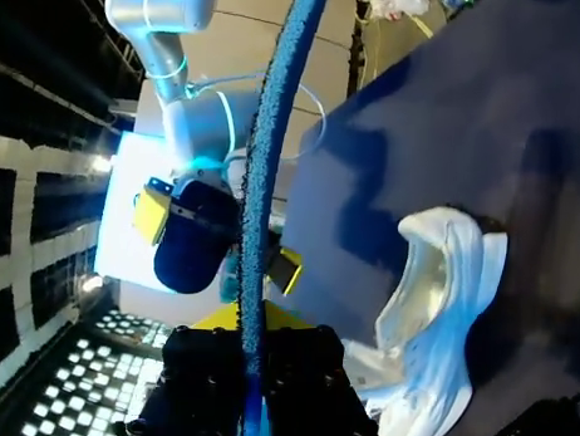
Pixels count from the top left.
Quick one: depth of point x=32, y=176?
Answer: In this image, the depth of point x=32, y=176 is roughly 383.8 centimeters.
What is the direct line distance between point x=304, y=313 and the insole @ x=259, y=181?
Answer: Point x=304, y=313 and the insole @ x=259, y=181 are 68.0 centimeters apart.
Which is farther away in this picture, the insole @ x=259, y=181 or point x=463, y=122?
Answer: Comparing point x=463, y=122 and the insole @ x=259, y=181, the more distant object is point x=463, y=122.
Tell me how far into the scene point x=196, y=20 sits, measured from the camera.
Answer: The camera's distance to point x=196, y=20 comes out to 31.0 centimeters.
How far away does point x=414, y=342 sit from the point where this was shot?
Answer: As far as I can tell, point x=414, y=342 is 18.8 centimeters from the camera.
the depth at point x=304, y=313?
Answer: The distance between the lens and point x=304, y=313 is 68.9 centimeters.
What depth does the camera see point x=37, y=251 at?
Answer: As far as I can tell, point x=37, y=251 is 447.0 centimeters from the camera.
How far is point x=196, y=20 to point x=414, y=342?
Answer: A straight line from point x=196, y=20 to point x=414, y=342 would be 49.3 centimeters long.
